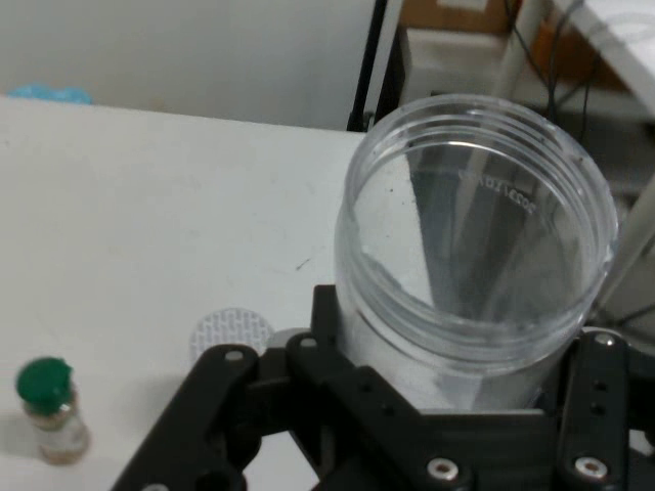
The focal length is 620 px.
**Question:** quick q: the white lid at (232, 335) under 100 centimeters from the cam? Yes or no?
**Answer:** Yes

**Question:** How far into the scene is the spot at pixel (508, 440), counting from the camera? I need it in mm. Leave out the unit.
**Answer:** 112

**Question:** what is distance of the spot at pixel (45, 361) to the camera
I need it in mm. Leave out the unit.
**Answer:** 449

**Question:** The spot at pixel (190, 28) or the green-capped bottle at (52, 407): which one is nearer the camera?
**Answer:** green-capped bottle at (52, 407)

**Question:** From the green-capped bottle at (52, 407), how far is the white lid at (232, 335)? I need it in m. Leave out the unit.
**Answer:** 0.134

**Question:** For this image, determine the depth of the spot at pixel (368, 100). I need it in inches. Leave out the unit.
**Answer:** 48.5

